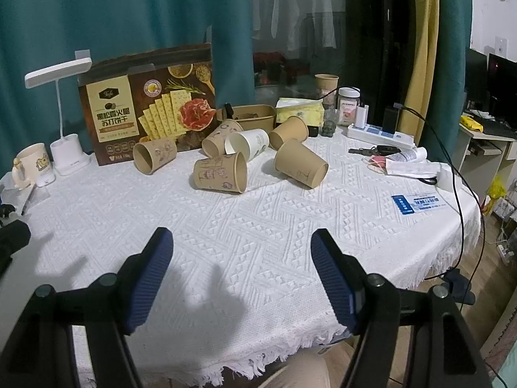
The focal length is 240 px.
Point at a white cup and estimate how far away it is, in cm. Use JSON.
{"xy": [247, 143], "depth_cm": 49.1}
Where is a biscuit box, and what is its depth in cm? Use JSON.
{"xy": [150, 115], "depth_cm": 53.6}
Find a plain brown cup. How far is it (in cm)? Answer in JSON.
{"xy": [302, 163], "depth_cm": 41.5}
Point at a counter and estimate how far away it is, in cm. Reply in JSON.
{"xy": [276, 218], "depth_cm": 37.5}
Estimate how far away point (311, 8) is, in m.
1.169
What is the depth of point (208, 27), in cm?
56.3
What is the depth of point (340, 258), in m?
0.087
